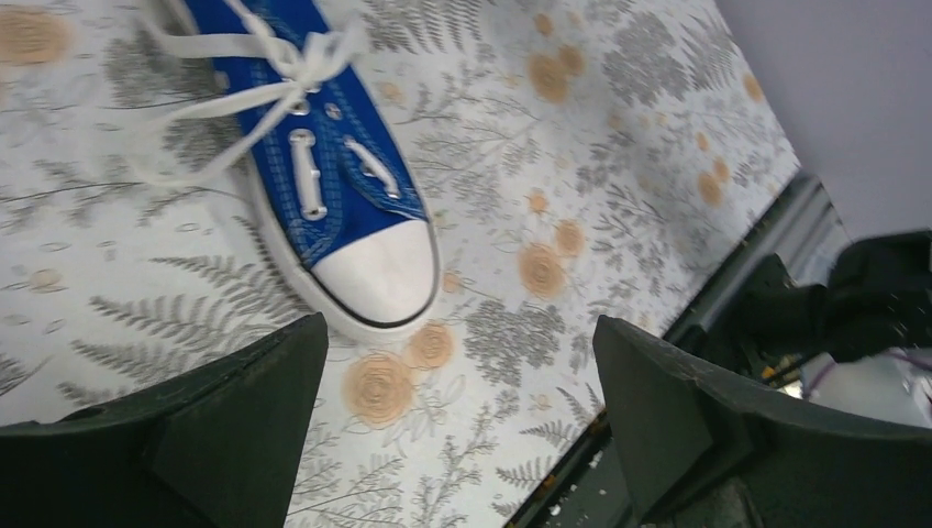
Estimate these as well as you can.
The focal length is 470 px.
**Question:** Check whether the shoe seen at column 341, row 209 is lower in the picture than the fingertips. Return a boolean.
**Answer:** False

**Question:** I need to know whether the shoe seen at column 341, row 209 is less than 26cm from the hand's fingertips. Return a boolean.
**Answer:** True

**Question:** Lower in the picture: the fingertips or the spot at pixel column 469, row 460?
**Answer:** The spot at pixel column 469, row 460

